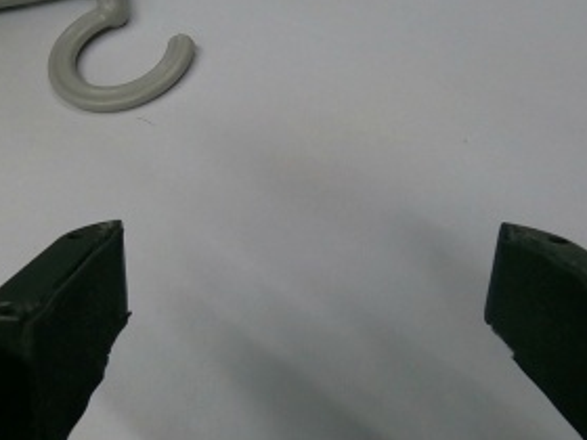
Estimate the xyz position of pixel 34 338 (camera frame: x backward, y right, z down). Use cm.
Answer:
(-5.9, -3.5, 1.6)

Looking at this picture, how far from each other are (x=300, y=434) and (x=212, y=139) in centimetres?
10.5

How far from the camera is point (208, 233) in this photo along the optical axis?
5.88 inches

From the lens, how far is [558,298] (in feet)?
0.256

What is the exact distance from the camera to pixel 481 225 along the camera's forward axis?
14.7cm

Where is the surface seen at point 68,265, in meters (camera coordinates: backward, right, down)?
(-0.072, -0.037, 0.007)

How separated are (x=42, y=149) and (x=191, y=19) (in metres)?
0.091

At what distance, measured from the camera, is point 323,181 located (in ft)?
0.518

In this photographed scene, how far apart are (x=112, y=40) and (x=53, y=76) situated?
0.107 feet

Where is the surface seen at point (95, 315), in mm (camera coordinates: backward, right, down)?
(-75, -34, 16)

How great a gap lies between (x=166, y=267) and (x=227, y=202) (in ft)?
0.099

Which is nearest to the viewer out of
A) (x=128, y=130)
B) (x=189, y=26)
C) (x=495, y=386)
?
(x=495, y=386)

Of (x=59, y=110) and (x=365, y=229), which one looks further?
(x=59, y=110)

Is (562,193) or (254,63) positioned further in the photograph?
(254,63)

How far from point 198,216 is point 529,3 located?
170mm

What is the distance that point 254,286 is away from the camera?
0.457 ft

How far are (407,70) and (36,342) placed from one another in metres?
0.166

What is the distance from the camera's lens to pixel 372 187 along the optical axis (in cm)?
15.6

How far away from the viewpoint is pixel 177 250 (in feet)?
0.481

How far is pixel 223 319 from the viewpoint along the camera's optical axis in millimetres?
134

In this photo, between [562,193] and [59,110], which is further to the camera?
[59,110]

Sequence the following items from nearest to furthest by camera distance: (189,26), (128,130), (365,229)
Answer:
(365,229), (128,130), (189,26)

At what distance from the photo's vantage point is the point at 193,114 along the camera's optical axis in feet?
0.581
